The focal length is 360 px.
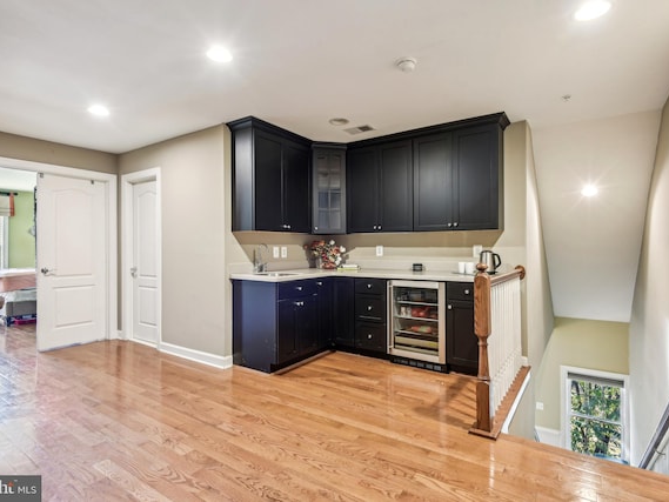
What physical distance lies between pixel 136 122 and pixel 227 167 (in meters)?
1.04

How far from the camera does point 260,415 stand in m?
2.71

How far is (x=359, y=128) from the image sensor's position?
160 inches

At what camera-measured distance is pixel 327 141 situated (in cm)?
456

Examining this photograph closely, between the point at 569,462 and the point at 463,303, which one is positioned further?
the point at 463,303

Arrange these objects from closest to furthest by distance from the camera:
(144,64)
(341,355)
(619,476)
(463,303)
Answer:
(619,476)
(144,64)
(463,303)
(341,355)

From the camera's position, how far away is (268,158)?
3.96 metres

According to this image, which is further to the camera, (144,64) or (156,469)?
(144,64)

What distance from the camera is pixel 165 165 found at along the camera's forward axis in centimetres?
440

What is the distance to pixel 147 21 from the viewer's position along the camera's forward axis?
6.94ft

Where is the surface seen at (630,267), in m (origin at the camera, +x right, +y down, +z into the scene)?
(3.90, 0.22, 4.71)

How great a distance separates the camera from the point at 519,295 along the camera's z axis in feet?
11.8

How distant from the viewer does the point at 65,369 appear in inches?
148

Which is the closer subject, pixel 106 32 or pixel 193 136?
pixel 106 32

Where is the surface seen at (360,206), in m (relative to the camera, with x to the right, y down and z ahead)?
(0.33, -0.57, 4.56)

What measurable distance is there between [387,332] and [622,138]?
124 inches

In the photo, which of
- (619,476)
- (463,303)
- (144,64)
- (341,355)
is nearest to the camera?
(619,476)

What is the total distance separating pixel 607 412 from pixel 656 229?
14.1ft

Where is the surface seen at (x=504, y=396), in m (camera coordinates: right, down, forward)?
(1.43, 1.22, 3.01)

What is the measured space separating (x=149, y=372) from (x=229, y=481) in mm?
2169

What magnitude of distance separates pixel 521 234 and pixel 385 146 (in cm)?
183

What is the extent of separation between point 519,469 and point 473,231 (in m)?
2.47

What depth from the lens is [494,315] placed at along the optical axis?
271 centimetres
